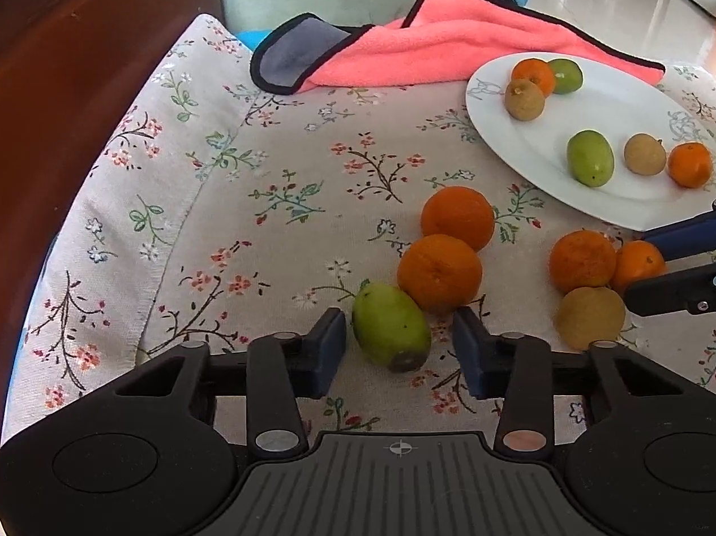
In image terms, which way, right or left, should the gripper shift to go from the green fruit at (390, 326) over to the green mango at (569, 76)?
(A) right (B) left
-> A
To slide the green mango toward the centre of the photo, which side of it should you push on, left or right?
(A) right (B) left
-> A
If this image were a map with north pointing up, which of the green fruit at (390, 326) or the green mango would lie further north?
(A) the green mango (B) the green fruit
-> A
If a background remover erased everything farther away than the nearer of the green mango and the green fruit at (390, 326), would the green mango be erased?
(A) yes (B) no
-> A
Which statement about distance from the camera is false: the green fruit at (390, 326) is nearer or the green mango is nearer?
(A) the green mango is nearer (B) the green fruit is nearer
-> A
